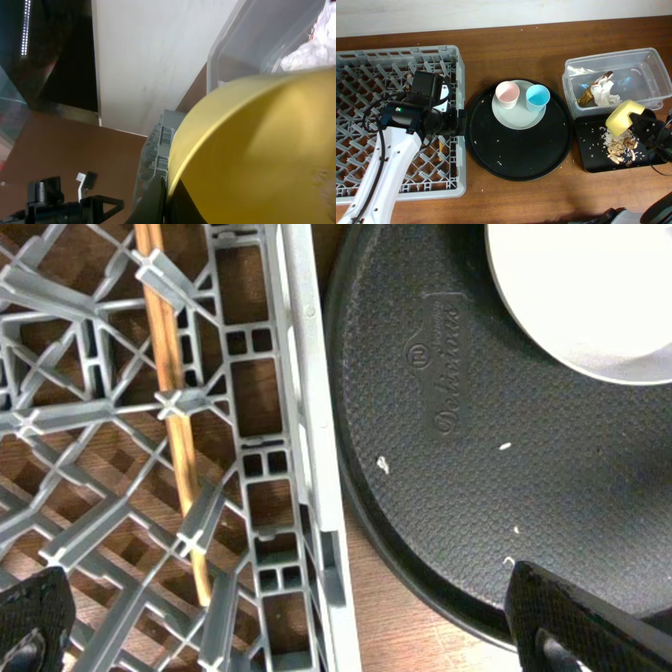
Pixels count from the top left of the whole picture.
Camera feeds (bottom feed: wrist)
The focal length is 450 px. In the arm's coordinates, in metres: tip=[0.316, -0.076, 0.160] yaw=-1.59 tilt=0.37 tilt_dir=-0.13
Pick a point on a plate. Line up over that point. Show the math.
Plate: pixel (620, 335)
Going straight down, the gripper lands at: (278, 466)
Offset right in the picture ~ 0.205 m
Offset up in the picture ~ 0.078 m
Picture right, in the arm's axes = (cos(yaw), sin(yaw)) = (cos(-1.59), sin(-1.59)) = (-0.019, -1.000)
Picture up, in the arm's axes = (-sin(yaw), cos(yaw)) = (1.000, -0.019)
Move = offset right * picture right + offset up * picture up = 0.205 * (-0.019, -1.000) + 0.078 * (1.000, -0.019) = (0.074, -0.206) m
New position = tip + move = (0.316, -0.076) + (0.074, -0.206) = (0.390, -0.282) m
Length of the move = sqrt(0.074**2 + (-0.206)**2) = 0.219 m
Already lined up (within 0.02 m)? 0.219 >= 0.02, so no
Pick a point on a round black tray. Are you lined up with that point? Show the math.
Round black tray: pixel (511, 499)
Going straight down, the gripper lands at: (278, 466)
Offset right in the picture ~ 0.143 m
Offset up in the picture ~ -0.022 m
Picture right, in the arm's axes = (cos(yaw), sin(yaw)) = (cos(-1.59), sin(-1.59)) = (-0.019, -1.000)
Picture up, in the arm's axes = (-sin(yaw), cos(yaw)) = (1.000, -0.019)
Move = offset right * picture right + offset up * picture up = 0.143 * (-0.019, -1.000) + (-0.022) * (1.000, -0.019) = (-0.025, -0.143) m
New position = tip + move = (0.316, -0.076) + (-0.025, -0.143) = (0.291, -0.219) m
Length of the move = sqrt((-0.025)**2 + (-0.143)**2) = 0.145 m
Lined up (within 0.02 m)? 0.145 >= 0.02, so no
